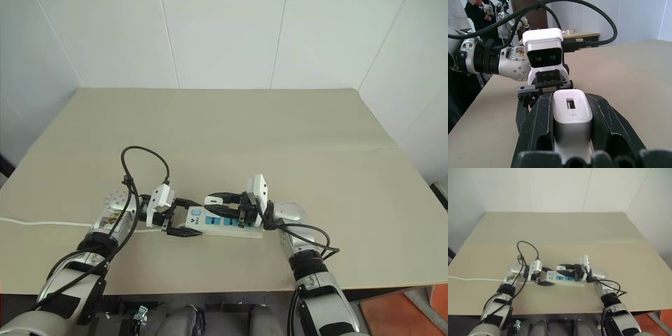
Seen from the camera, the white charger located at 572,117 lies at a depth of 0.074 meters.
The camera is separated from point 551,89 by 0.181 meters.
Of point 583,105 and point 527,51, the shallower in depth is point 583,105.
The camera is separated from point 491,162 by 0.158 meters.
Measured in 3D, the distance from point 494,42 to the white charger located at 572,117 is 0.232 meters.
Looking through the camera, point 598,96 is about 0.086 meters away.
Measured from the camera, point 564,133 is 0.075 meters away.
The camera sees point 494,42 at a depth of 0.248 meters.
